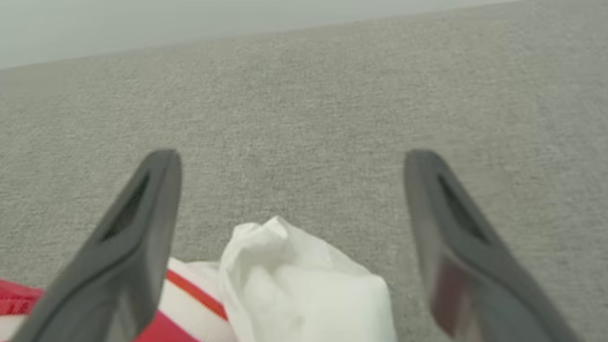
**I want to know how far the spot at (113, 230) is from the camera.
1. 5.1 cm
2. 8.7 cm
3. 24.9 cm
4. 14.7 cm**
2.

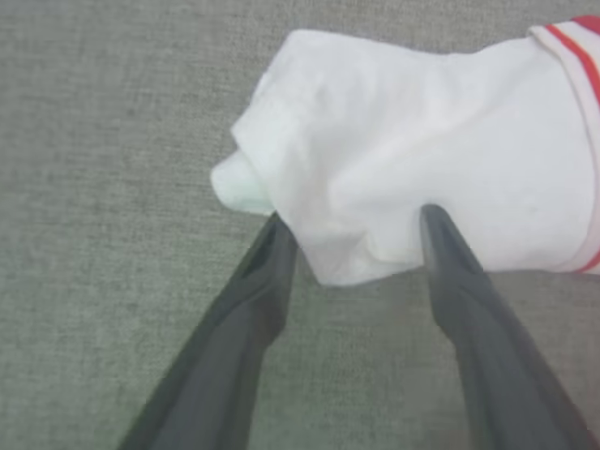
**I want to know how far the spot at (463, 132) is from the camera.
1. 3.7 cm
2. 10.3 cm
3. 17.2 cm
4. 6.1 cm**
2.

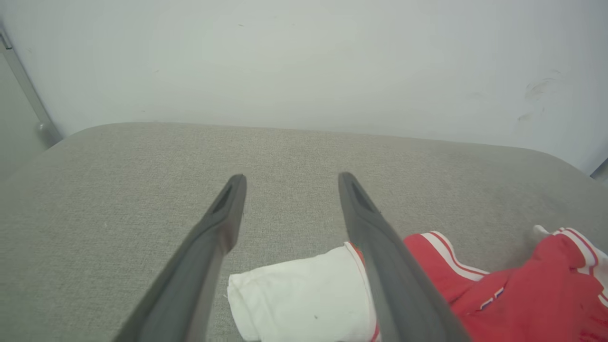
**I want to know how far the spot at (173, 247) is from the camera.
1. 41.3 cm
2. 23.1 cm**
2.

